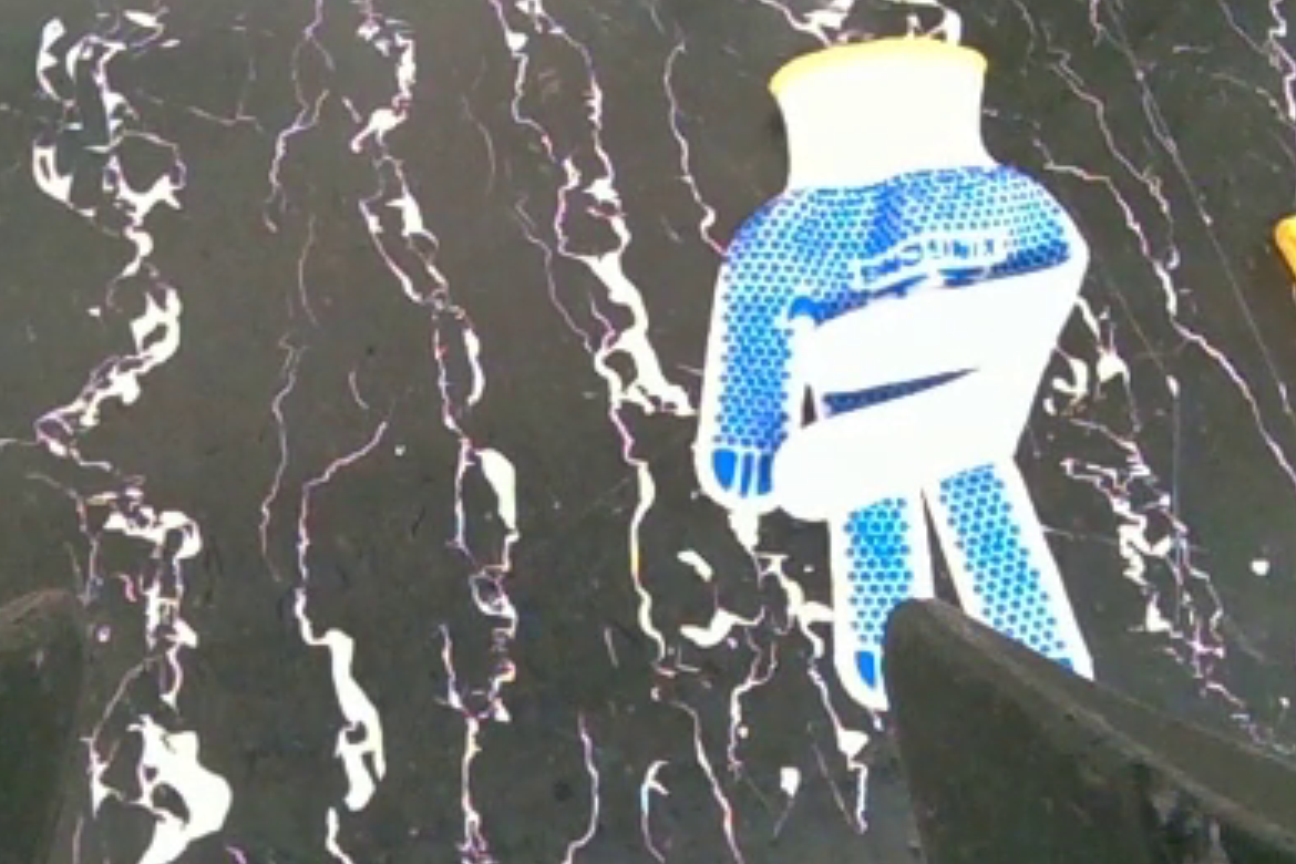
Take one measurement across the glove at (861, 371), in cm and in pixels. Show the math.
Physical size ≈ 10.0 cm
Edges: (705, 373), (1041, 370)
Size in pixels = √((1041 - 705)² + (373 - 370)²) = 336 px
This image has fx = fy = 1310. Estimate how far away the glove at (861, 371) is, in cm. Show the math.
Distance = focal length · physical size / size in pixels = 1310 · 10.0 / 336 = 39.0 cm
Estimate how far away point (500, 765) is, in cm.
37.4
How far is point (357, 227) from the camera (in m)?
0.439
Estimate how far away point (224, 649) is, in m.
0.390
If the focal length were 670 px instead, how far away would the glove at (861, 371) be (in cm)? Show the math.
Distance = focal length · physical size / size in pixels = 670 · 10.0 / 336 = 19.9 cm
